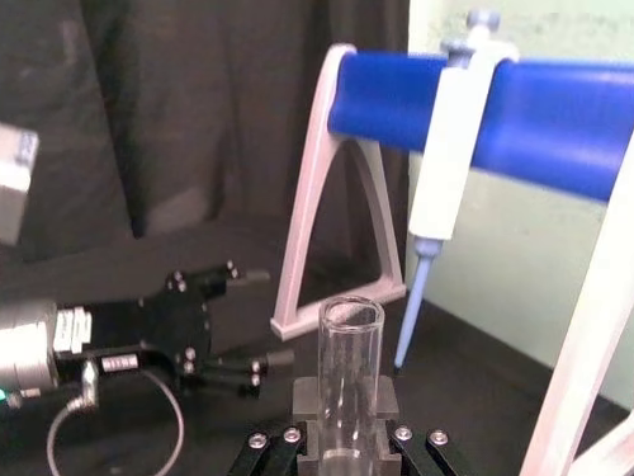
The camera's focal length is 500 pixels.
Prompt: Which one is more in the foreground, the spot at [303, 371] or the spot at [521, 260]?
Response: the spot at [303, 371]

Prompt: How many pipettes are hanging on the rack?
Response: There is one pipette on the rack.

Prompt: I want the depth gap: how far behind the spot at [77, 446] is the spot at [440, 359] in millimeters? Roughly is fine.
Response: 108 mm

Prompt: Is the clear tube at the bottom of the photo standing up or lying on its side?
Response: Standing upright.

Prompt: Could you estimate how far the test tube located at [351, 363] is from the camera in millimeters? Roughly is fine.
Response: 140 mm

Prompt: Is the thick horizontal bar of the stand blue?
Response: Yes, it is blue.

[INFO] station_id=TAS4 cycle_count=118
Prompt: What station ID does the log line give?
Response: The log line gives the station ID as TAS4.

